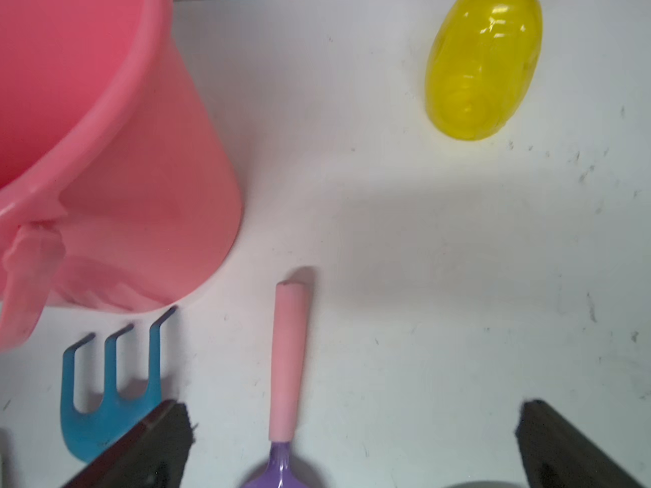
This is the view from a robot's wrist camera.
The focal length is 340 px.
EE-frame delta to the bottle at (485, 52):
9.4cm to the right, 8.2cm up, 21.5cm forward
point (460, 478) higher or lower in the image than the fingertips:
lower
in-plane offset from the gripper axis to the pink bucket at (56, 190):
10.7cm to the left, 4.4cm up
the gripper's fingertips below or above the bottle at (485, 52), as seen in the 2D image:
below
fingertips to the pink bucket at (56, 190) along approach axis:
4.9cm
